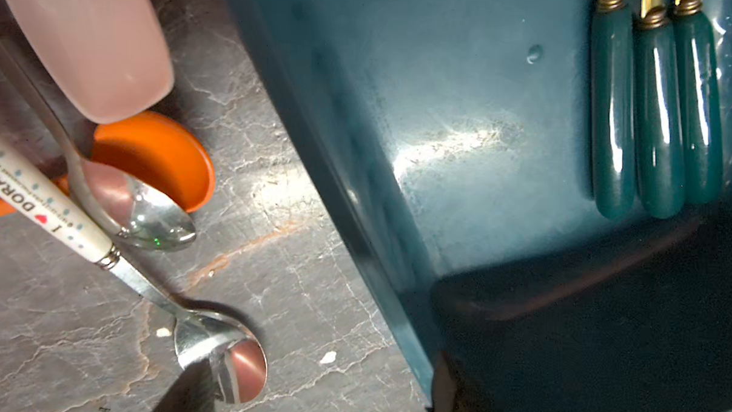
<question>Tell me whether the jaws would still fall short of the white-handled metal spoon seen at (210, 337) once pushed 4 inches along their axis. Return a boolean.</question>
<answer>False</answer>
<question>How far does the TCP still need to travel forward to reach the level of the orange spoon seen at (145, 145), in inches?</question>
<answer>2.4 inches</answer>
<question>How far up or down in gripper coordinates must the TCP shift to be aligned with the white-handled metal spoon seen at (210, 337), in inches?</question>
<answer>Down 2.3 inches</answer>
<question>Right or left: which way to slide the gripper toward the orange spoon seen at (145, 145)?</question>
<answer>Left</answer>
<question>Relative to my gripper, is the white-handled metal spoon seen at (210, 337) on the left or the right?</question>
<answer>Left</answer>
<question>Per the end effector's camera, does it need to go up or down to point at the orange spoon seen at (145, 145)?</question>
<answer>Up</answer>
